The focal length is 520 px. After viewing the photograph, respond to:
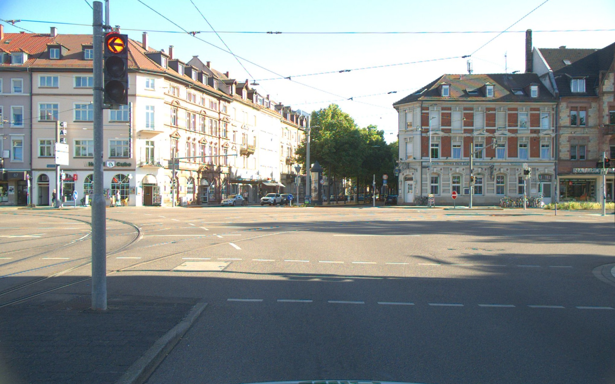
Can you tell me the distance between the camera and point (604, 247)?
46.7 ft

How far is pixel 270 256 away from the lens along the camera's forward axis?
440 inches

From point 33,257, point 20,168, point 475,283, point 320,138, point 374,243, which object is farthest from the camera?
point 320,138

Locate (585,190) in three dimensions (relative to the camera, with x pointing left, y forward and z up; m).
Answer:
(-30.95, 58.68, -0.18)

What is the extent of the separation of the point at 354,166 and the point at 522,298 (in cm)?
6805

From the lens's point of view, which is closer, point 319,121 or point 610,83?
point 610,83

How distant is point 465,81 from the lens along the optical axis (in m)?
61.6

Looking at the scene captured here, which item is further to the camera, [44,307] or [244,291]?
[244,291]

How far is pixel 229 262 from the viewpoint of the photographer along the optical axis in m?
10.1

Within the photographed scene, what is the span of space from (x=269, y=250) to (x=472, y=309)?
649 centimetres

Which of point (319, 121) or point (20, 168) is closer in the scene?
point (20, 168)

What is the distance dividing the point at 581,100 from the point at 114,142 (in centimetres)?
5248

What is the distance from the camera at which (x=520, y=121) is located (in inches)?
2299

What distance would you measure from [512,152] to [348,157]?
20.5 m

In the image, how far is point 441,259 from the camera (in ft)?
37.8

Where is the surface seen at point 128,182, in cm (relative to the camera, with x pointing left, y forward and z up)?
(2211, 6224, 71)

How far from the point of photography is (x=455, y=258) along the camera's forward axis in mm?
11629

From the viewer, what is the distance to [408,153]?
5937cm

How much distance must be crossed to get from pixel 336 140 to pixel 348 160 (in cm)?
315

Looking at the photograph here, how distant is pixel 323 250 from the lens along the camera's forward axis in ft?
41.5

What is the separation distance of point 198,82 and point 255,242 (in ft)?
193

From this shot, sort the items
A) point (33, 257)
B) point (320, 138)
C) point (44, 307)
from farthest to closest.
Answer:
point (320, 138)
point (33, 257)
point (44, 307)

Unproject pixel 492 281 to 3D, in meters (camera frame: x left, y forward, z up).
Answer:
(-3.09, 8.89, -1.51)
